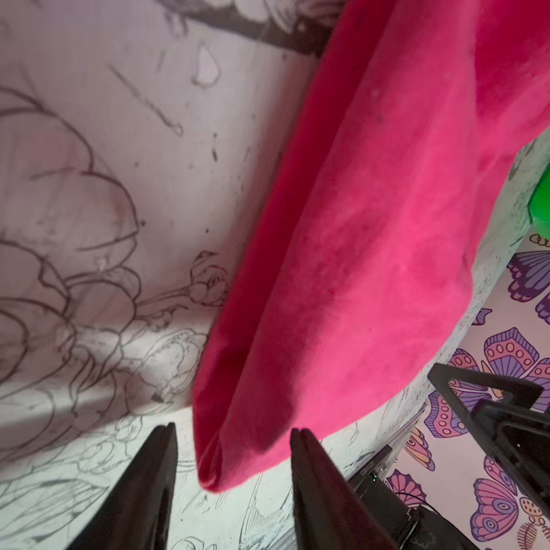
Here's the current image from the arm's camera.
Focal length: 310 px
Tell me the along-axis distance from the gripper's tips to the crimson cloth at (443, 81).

0.8 inches

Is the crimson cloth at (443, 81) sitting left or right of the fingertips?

right

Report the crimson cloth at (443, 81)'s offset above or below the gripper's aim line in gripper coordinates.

3.6 inches up

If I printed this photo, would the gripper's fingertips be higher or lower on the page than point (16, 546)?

higher

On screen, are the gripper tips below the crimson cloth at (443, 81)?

yes

